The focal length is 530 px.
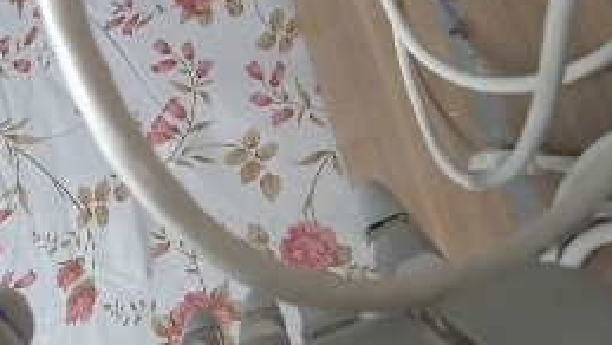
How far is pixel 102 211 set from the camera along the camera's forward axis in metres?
0.49

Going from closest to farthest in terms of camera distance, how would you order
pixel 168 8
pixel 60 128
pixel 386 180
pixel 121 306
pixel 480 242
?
pixel 480 242
pixel 386 180
pixel 121 306
pixel 60 128
pixel 168 8

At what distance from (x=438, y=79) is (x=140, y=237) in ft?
1.00

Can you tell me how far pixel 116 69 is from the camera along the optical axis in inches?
21.40

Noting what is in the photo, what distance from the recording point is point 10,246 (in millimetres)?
471

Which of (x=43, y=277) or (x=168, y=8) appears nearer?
(x=43, y=277)

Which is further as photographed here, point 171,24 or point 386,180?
point 171,24

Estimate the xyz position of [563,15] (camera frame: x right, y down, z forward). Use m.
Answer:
(0.069, -0.041, 0.188)

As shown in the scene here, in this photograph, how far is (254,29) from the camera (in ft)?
1.85

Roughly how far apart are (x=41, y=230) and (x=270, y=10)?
0.32 metres

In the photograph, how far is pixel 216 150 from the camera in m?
0.52

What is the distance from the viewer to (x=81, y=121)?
0.52m

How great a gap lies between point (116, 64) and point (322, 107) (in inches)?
8.57

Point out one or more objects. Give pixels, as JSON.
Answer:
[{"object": "cable", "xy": [98, 86]}]

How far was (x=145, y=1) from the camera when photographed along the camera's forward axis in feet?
1.87

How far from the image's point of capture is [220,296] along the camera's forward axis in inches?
18.73

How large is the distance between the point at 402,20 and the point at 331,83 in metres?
0.21

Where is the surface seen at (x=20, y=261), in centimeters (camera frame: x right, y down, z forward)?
(-28.1, 8.0, 46.8)
